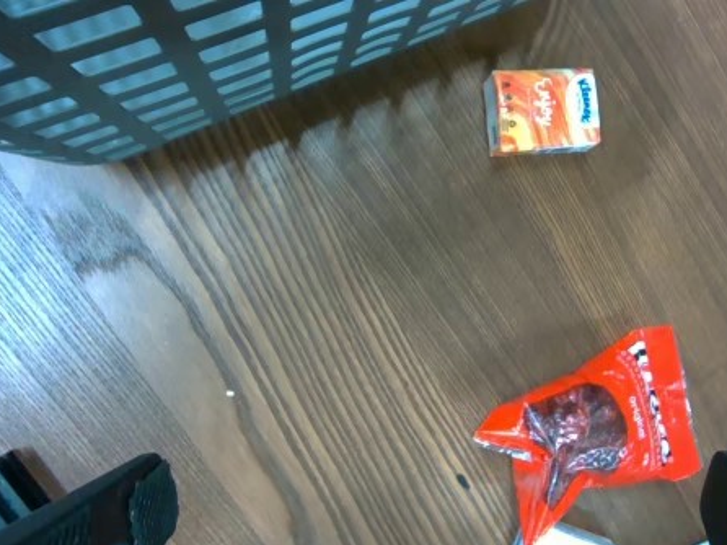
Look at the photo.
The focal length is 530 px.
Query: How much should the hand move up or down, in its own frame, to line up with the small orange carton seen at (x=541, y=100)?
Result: up by 3.4 centimetres
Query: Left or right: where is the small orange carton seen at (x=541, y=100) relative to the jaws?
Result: right
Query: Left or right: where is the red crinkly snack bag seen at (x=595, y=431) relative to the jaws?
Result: right
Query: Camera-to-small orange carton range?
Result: 35.0 centimetres
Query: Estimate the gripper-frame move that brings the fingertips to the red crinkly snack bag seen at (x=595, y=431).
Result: right by 10.3 centimetres, down by 15.8 centimetres, forward by 19.9 centimetres
